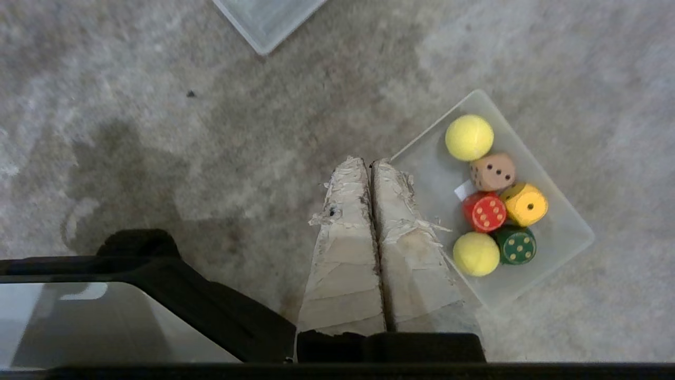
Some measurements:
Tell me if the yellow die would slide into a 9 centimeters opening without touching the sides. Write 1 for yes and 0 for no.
1
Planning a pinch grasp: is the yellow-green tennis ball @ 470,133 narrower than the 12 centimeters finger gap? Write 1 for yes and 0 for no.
1
